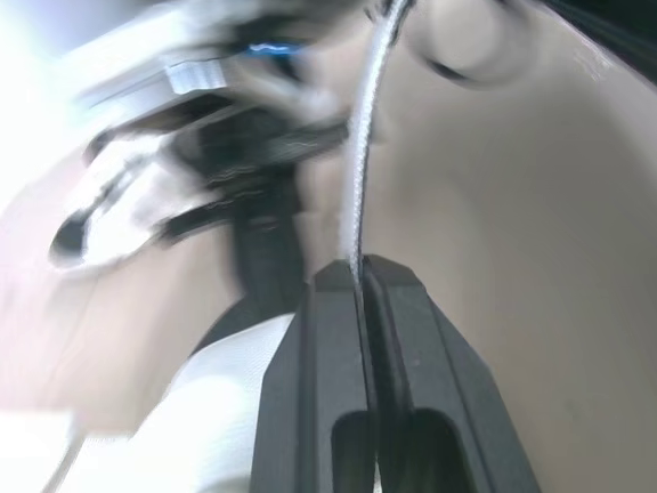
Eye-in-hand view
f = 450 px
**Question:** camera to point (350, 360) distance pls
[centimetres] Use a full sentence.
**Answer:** Relative to the camera, point (350, 360) sits at a depth of 6.4 cm.

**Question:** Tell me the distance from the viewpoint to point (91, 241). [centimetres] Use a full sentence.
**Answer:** The distance between the lens and point (91, 241) is 37.6 cm.

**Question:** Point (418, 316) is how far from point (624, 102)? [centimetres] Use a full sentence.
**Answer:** In the real scene, point (624, 102) and point (418, 316) are separated by 22.0 cm, point to point.

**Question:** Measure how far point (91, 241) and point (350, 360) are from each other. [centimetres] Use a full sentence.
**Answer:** Between point (91, 241) and point (350, 360), the distance is 37.2 cm.

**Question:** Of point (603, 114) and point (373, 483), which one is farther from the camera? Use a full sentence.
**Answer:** Depth comparison of point (373, 483) and point (603, 114): the farther is point (603, 114).

